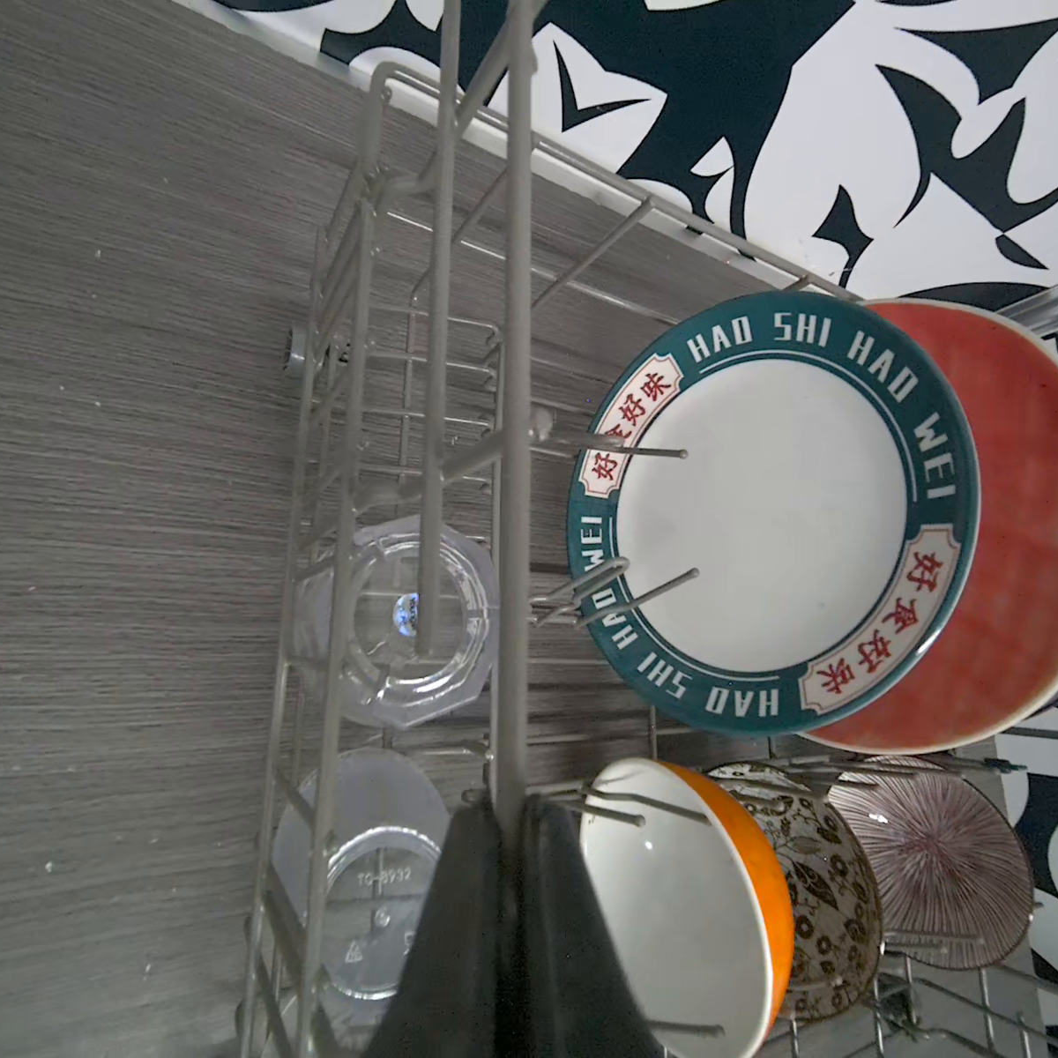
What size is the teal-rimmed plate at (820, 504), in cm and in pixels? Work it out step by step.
True span ≈ 19.1 cm
Opposite edges: (743, 732), (803, 294)
Span in the image = sqrt((803 - 743)^2 + (732 - 294)^2) = 442 px
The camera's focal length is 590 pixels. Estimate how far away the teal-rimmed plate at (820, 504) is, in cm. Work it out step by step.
Depth = focal length * true span / span in the image = 590 * 19.1 / 442 = 25.5 cm
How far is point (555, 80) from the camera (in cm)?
41.9
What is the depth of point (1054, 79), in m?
0.43
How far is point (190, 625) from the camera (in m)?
0.28
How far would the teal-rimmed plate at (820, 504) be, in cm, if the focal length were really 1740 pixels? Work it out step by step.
Depth = focal length * true span / span in the image = 1740 * 19.1 / 442 = 75.2 cm
